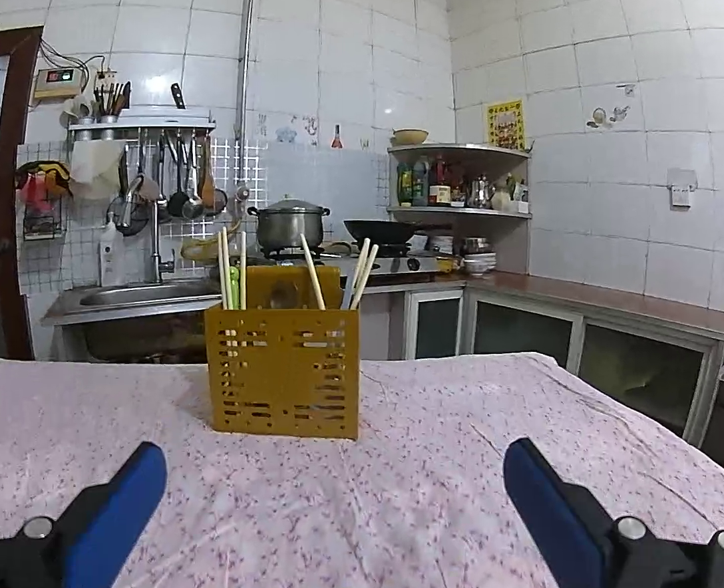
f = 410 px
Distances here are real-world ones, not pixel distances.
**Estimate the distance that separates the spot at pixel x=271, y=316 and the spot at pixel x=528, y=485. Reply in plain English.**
It's about 0.32 meters.

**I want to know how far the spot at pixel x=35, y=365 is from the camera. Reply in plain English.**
Close to 0.52 meters.

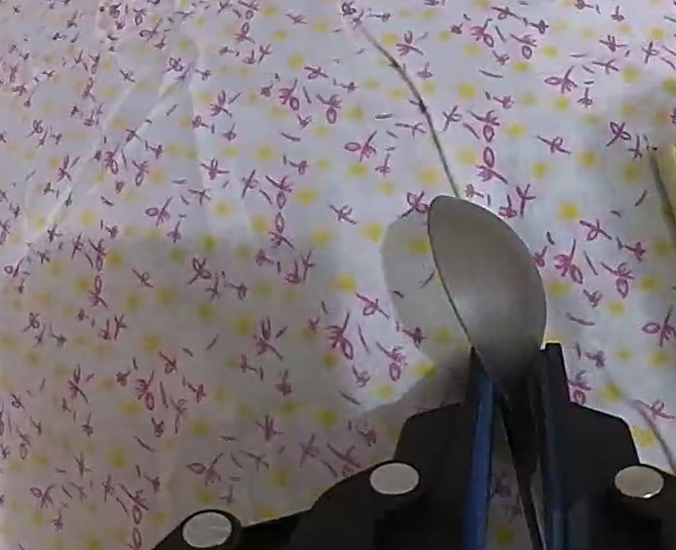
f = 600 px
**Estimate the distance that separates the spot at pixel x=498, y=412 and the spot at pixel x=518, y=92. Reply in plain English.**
It's about 0.08 meters.

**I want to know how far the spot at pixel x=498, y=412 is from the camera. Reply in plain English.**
Close to 0.11 meters.

